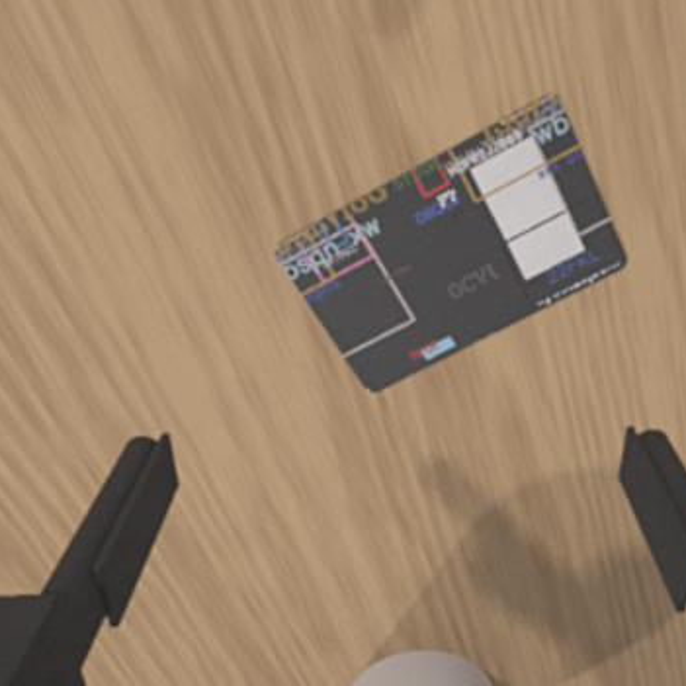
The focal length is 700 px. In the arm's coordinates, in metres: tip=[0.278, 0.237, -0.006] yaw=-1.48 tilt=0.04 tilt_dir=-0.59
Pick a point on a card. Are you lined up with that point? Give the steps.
Card: at (456, 247)
Spot straight below the gripper: (392, 294)
Gap right in the picture ≈ 0.018 m
Gap up in the picture ≈ 0.013 m
Picture right, in the arm's axes = (cos(yaw), sin(yaw)) = (cos(-1.48), sin(-1.48)) = (0.091, -0.996)
Picture up, in the arm's axes = (-sin(yaw), cos(yaw)) = (0.996, 0.091)
Move = gap right * picture right + gap up * picture up = 0.018 * (0.091, -0.996) + 0.013 * (0.996, 0.091) = (0.015, -0.017) m
Goal = tip + move = (0.278, 0.237) + (0.015, -0.017) = (0.293, 0.220) m
Distance to move = sqrt(0.015^2 + (-0.017)^2) = 0.023 m
Lined up (within 0.02 m)? 0.023 >= 0.02, so no
